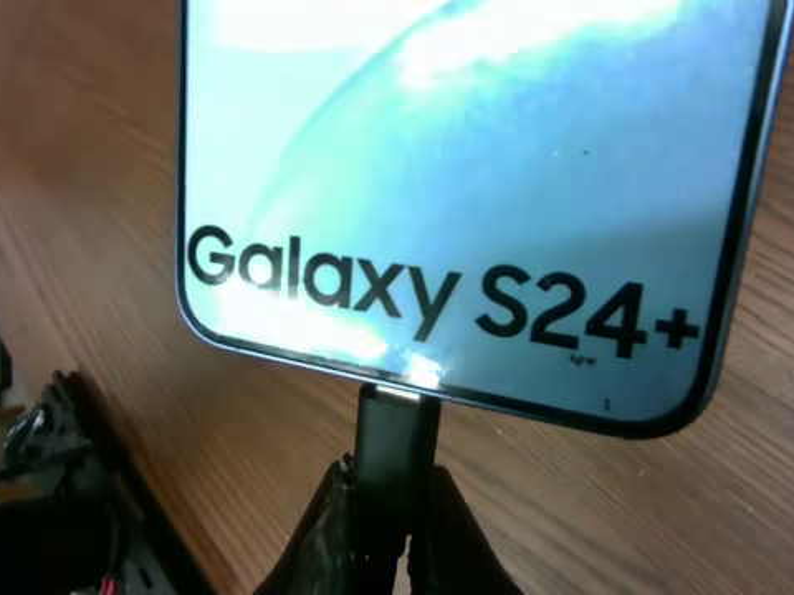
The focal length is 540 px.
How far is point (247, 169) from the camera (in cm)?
7.5
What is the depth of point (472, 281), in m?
0.07
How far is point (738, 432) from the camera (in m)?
0.23
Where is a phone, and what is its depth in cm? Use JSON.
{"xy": [468, 167], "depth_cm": 6.6}
